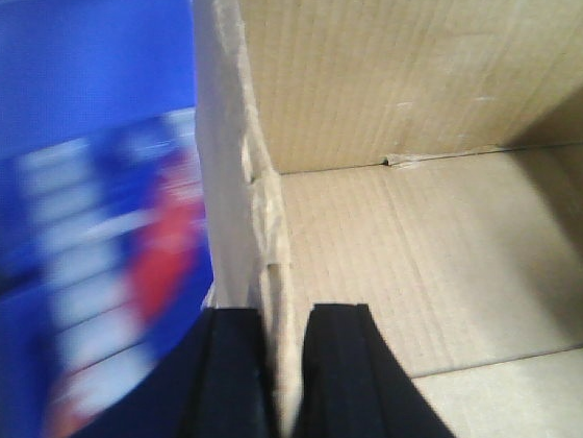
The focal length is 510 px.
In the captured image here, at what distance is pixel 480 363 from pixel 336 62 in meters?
0.184

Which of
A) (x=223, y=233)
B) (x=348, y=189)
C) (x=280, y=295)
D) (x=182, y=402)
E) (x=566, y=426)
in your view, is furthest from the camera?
(x=348, y=189)

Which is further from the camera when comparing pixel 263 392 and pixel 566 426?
pixel 566 426

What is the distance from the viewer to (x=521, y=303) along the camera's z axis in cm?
31.8

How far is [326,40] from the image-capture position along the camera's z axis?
10.10 inches

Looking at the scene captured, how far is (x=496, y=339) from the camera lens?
1.002 feet

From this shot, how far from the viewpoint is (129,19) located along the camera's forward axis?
0.404 metres

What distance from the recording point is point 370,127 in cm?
32.6

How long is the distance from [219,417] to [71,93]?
40.0 centimetres

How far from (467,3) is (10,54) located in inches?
12.81

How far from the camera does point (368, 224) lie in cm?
33.6

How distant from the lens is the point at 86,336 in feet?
1.144

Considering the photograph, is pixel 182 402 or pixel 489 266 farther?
pixel 489 266

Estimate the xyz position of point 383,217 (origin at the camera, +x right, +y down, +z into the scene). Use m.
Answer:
(0.060, -0.001, 0.340)

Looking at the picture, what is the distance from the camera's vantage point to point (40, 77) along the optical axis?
0.395 meters

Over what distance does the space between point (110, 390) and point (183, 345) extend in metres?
0.272

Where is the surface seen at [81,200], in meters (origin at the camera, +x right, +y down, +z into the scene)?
(-0.167, -0.015, 0.407)

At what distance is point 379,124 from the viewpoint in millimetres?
326

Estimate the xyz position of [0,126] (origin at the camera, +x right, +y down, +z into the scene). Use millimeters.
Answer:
(-229, -72, 397)

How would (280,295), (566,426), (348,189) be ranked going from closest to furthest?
(280,295), (566,426), (348,189)

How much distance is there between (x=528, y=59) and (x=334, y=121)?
119 mm

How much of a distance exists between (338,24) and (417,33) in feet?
0.152

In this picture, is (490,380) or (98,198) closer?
(490,380)
